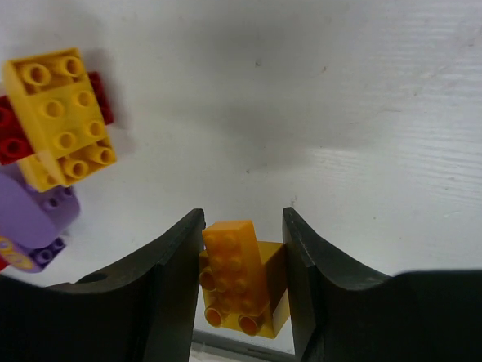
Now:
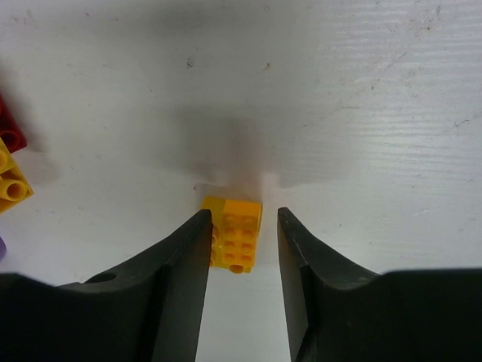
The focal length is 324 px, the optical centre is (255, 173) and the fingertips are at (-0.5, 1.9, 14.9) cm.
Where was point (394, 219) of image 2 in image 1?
[425, 218]
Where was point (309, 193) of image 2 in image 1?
[348, 185]
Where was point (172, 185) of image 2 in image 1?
[229, 167]
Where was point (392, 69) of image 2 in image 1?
[435, 79]
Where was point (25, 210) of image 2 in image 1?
[103, 175]
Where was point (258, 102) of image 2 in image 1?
[312, 100]
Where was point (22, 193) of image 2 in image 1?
[110, 159]
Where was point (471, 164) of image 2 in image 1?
out of view
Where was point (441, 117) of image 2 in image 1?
[477, 125]
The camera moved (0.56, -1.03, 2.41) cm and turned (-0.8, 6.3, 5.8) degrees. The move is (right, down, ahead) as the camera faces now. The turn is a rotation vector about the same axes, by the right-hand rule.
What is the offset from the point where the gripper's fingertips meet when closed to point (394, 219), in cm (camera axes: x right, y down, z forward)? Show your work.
Match in image 1: (425, 218)
Lens distortion: small
With the camera's turn undone = (425, 218) rotated by (0.8, -6.3, -5.8) degrees = (385, 197)
Shift in y = 197 - 219 = -22 px
Pixels from centre = 197 - 173 = 24 px
Depth = (focal length * move down - pixels from centre * move ahead) / shift = (324 * (-1.03) - 24 * 2.41) / (-22) = (-333.72 - 57.84) / (-22) = -391.56 / (-22) = 17.8 cm
Right of the camera = (x - centre x) * depth / focal length = (394 - 255) * 17.8 / 324 = 7.6 cm
Down from the camera = (y - centre y) * depth / focal length = (219 - 173) * 17.8 / 324 = 2.5 cm
From the fingertips = (right, down, depth) - fingertips = (7.6, 2.5, 17.8) - (-0.5, 1.9, 14.9) = (8.1, 0.6, 2.9) cm
Is that point where the fingertips would close? no
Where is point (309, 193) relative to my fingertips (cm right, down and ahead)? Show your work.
Match in image 1: (348, 185)
Lens distortion: small
With the camera's turn undone = (348, 185) rotated by (0.8, -6.3, -5.8) degrees = (311, 173)
Shift in y = 173 - 193 = -20 px
Pixels from centre = 173 - 173 = 0 px
Depth = (focal length * move down - pixels from centre * move ahead) / shift = (324 * (-1.03) - 0 * 2.41) / (-20) = (-333.72 - 0) / (-20) = -333.72 / (-20) = 16.7 cm
Right of the camera = (x - centre x) * depth / focal length = (309 - 255) * 16.7 / 324 = 2.8 cm
Down from the camera = (y - centre y) * depth / focal length = (193 - 173) * 16.7 / 324 = 1.0 cm
From the fingertips = (right, down, depth) - fingertips = (2.8, 1.0, 16.7) - (-0.5, 1.9, 14.9) = (3.3, -0.9, 1.8) cm
Is that point where the fingertips would close? no
